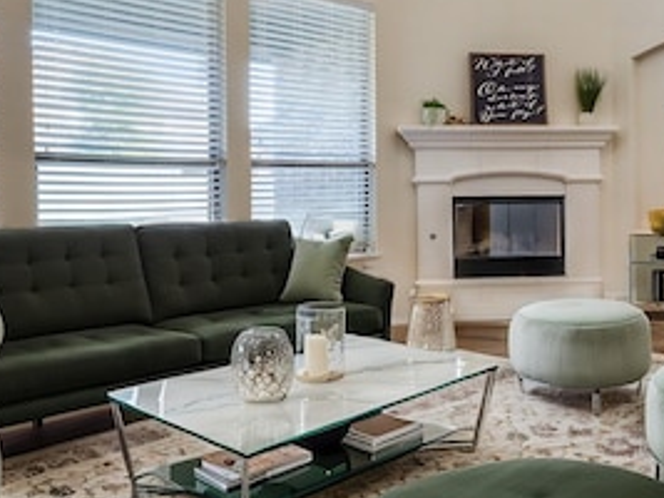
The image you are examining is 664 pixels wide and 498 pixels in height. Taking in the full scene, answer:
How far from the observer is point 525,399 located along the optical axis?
3787 millimetres

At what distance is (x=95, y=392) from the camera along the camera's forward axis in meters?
3.52

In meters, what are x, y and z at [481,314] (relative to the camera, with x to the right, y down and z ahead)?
(1.24, 0.54, 6.08)

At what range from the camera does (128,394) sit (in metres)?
2.89

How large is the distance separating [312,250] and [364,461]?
1974 millimetres

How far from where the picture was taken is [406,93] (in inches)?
242

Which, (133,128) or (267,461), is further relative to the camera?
(133,128)

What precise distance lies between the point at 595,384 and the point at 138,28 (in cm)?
345

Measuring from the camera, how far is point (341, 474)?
2.71m

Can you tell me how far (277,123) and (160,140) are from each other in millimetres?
890

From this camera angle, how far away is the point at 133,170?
4.93m

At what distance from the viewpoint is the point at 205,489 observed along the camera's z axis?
104 inches

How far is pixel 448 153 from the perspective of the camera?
6.06m

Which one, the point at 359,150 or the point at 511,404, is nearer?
the point at 511,404

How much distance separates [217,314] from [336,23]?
2635 mm

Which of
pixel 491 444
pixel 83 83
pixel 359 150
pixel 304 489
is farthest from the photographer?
pixel 359 150

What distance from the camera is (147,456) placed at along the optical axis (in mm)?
3288

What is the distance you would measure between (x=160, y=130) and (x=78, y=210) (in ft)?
2.28

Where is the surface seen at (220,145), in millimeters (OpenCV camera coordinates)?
(-708, -705, 5250)

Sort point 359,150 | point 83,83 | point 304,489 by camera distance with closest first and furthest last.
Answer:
point 304,489, point 83,83, point 359,150

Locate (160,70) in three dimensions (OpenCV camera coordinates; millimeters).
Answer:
(-1040, -1138, 4992)

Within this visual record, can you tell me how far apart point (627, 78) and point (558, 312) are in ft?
10.8
